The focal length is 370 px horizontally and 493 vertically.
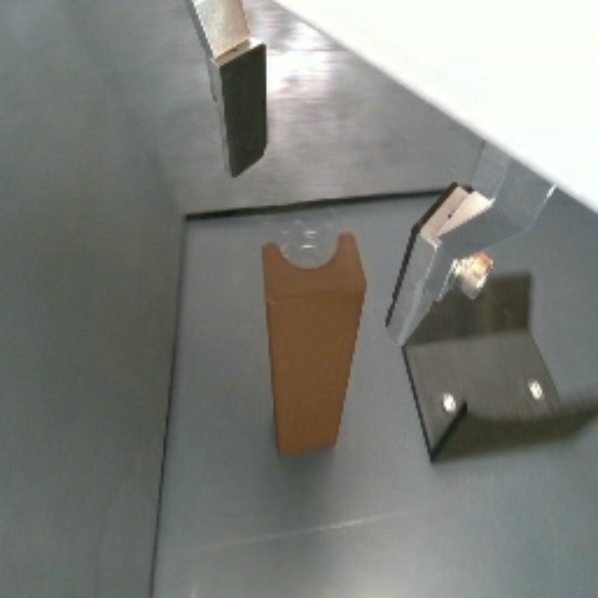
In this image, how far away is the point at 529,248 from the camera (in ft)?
1.271

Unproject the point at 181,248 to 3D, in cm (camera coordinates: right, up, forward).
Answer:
(-11.4, 4.1, 37.5)

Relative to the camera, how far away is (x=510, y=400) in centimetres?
30.0

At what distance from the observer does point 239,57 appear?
0.412 ft

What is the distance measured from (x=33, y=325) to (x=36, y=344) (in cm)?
1.0

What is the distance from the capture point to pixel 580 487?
276 mm

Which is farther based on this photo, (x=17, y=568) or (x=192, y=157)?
(x=192, y=157)

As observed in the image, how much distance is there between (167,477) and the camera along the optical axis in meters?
0.280

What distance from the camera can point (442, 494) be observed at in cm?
27.4

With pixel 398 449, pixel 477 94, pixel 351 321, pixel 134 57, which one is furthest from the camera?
pixel 134 57

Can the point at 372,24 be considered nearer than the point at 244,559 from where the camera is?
Yes

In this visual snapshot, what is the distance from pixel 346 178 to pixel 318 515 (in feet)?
0.860

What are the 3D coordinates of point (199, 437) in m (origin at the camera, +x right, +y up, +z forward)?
(-0.074, -0.083, 0.294)

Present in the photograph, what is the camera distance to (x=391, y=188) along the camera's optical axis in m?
0.409

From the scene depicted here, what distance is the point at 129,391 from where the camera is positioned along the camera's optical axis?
276 mm

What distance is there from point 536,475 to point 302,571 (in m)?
0.187

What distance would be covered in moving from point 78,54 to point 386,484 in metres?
0.409

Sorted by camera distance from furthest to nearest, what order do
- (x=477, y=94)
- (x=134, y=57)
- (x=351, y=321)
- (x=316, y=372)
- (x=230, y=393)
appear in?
(x=134, y=57)
(x=230, y=393)
(x=316, y=372)
(x=351, y=321)
(x=477, y=94)

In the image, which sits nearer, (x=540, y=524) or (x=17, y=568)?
(x=17, y=568)

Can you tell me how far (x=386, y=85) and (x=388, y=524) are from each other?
0.330 metres

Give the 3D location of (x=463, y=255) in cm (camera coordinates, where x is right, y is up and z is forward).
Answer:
(4.6, 0.9, 9.8)

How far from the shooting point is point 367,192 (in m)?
0.408

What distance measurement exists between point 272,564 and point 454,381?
0.183m
